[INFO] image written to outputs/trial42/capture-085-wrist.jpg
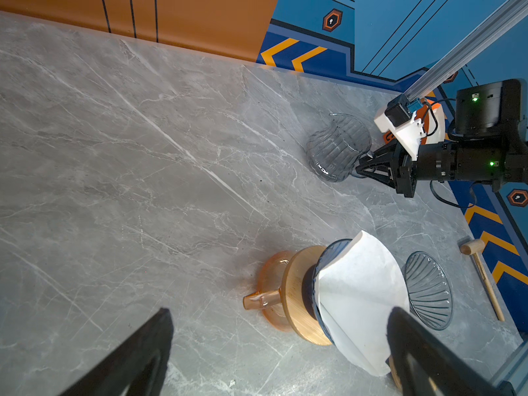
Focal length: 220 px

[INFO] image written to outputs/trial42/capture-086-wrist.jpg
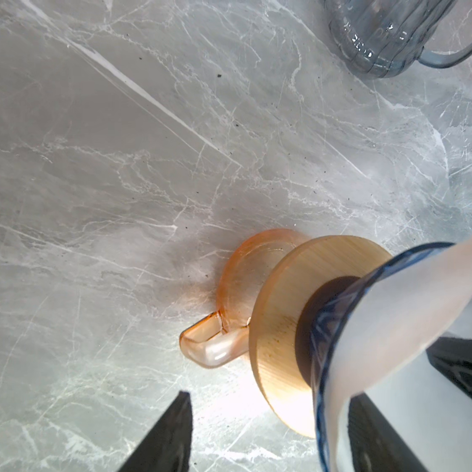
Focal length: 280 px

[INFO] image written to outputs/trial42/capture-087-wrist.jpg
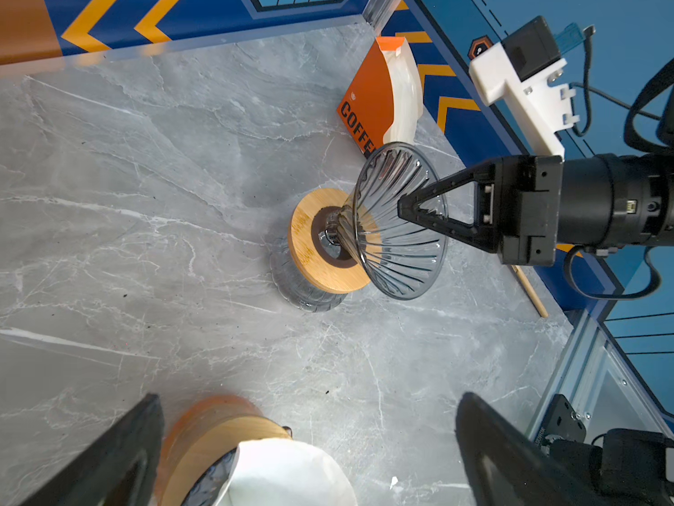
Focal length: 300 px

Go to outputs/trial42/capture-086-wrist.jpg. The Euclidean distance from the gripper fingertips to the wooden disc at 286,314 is 1.8 in.
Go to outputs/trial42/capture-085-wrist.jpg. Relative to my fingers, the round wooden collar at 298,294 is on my right.
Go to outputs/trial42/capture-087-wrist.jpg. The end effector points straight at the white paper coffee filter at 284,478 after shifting 0.6 in to the left and 5.0 in down.
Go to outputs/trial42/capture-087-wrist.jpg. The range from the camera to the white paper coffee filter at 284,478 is 7.6 in.
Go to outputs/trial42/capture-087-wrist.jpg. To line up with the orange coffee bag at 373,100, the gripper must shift right.
